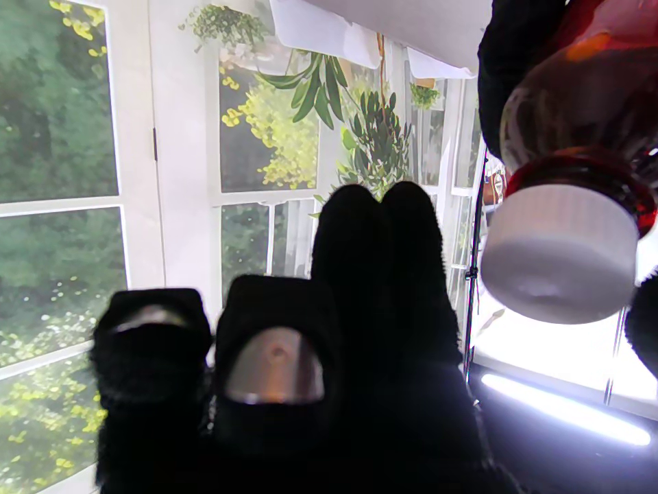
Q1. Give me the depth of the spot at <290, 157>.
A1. About 60.9 centimetres from the camera.

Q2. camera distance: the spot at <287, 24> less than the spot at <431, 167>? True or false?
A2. True.

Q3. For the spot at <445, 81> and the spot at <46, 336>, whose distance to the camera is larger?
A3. Farther: the spot at <445, 81>

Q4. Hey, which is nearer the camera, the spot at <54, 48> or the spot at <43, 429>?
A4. The nearer one is the spot at <54, 48>.

